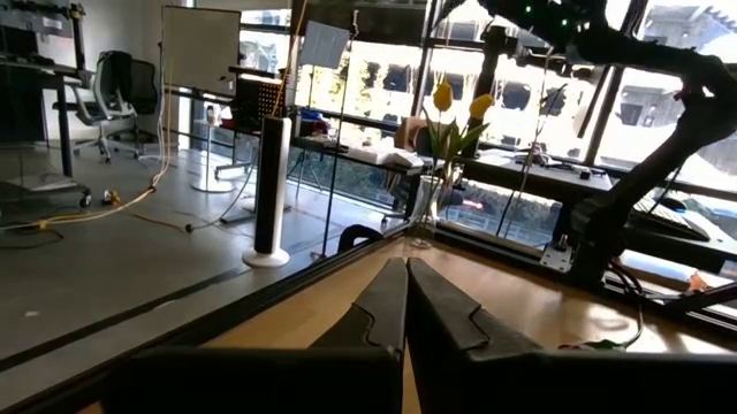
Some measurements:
Operator: Estimate the real-world distance between the surface at x=168, y=289 and the surface at x=690, y=92.
Robot: Roughly 2.19 m.
Operator: dist the surface at x=350, y=145 to the surface at x=690, y=62?
Robot: Roughly 1.93 m.
Operator: Give me the range from the camera to the surface at x=118, y=254.
Robot: Roughly 2.21 m.
Operator: does the surface at x=690, y=62 sit closer to the lens than the surface at x=168, y=289 does
(Y/N)
Robot: Y.
Operator: Where along the depth axis is the surface at x=80, y=37, counting from the camera?
Robot: Roughly 2.45 m.
